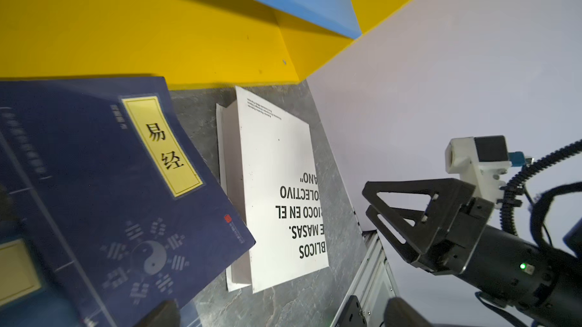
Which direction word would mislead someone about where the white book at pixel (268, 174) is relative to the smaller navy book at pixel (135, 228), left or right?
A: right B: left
B
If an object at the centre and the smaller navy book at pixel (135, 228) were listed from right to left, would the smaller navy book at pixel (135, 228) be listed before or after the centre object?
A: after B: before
A
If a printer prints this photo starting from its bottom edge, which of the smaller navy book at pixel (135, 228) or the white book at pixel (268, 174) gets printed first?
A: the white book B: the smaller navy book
B
